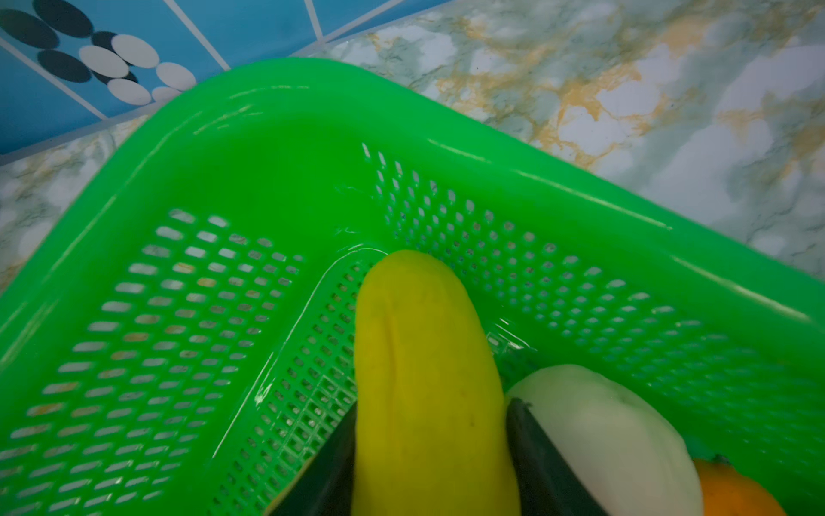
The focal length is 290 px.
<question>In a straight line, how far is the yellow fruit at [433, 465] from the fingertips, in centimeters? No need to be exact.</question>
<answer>3 cm</answer>
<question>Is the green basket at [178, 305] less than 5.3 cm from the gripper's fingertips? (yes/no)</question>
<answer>no</answer>
